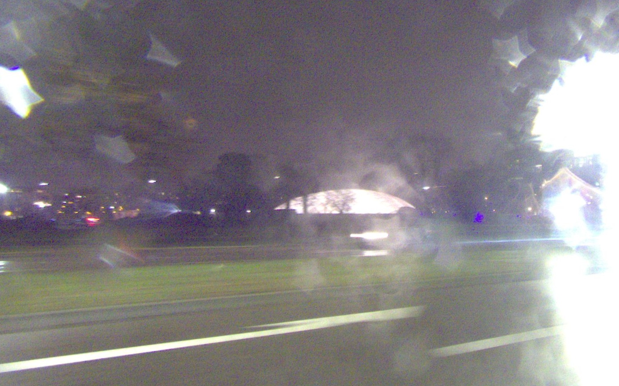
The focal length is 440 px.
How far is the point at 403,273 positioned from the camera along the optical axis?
8.62 meters

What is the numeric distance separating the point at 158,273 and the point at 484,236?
24710 millimetres

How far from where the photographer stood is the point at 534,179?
33.0m

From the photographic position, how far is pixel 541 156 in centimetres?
3264

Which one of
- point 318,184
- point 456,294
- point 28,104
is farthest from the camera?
point 318,184

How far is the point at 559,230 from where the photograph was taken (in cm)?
3752

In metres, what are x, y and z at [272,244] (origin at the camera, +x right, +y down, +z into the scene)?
(-1.77, 2.47, 21.80)

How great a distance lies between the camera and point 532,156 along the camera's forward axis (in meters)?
32.9

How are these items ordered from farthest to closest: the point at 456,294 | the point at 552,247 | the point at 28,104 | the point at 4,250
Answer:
the point at 28,104
the point at 4,250
the point at 552,247
the point at 456,294

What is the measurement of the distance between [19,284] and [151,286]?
220 cm

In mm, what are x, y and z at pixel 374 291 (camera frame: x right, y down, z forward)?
(1169, 1696, 7701)

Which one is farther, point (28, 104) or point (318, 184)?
point (318, 184)

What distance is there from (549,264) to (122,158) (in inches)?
726

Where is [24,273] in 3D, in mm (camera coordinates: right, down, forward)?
(-5336, 1477, 8801)

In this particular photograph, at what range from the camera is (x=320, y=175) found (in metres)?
24.2

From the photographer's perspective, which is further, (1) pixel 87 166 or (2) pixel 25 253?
(1) pixel 87 166

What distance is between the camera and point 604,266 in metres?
10.8

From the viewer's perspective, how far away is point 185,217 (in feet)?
221

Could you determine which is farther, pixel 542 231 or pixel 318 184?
pixel 542 231

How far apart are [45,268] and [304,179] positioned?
620 inches

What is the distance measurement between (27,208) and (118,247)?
42653 millimetres

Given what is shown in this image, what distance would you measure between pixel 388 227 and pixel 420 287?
14.2 metres

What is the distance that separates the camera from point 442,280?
8.46 meters
